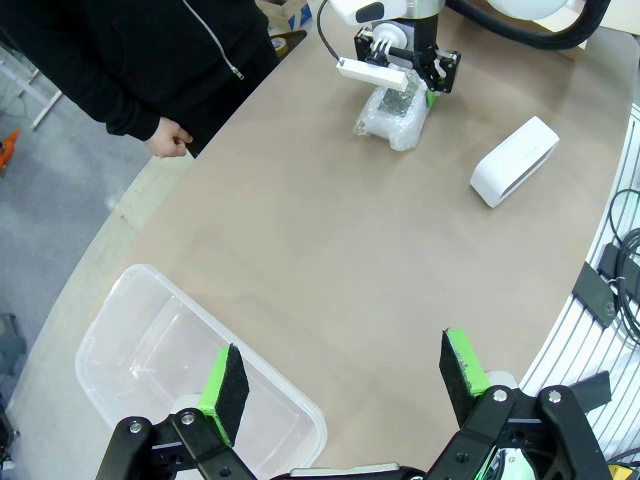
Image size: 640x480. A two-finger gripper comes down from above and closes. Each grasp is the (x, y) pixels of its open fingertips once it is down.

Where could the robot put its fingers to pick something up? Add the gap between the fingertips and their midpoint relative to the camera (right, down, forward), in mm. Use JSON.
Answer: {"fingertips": [[490, 143], [538, 180]], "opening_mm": 83, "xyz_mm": [263, -111, 428]}

